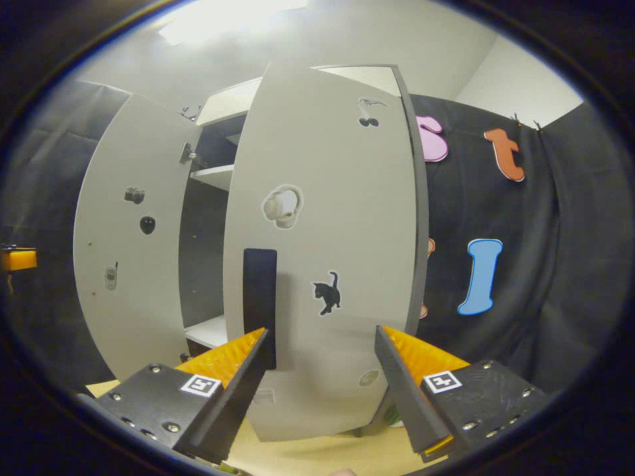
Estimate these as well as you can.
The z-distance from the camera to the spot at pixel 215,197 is 57 cm.
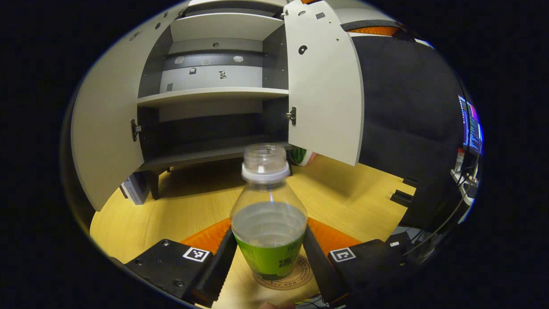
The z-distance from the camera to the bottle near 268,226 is 9 cm.
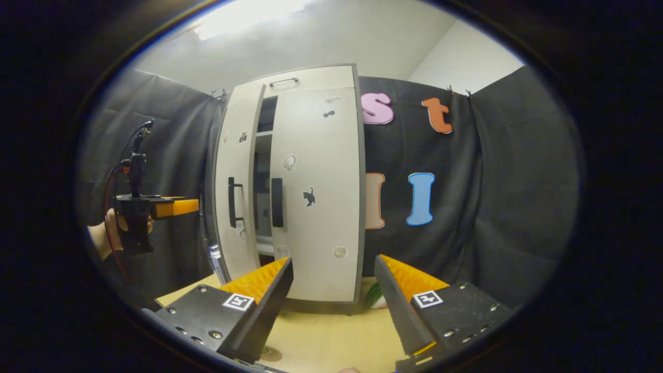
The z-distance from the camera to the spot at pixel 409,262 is 88 cm.
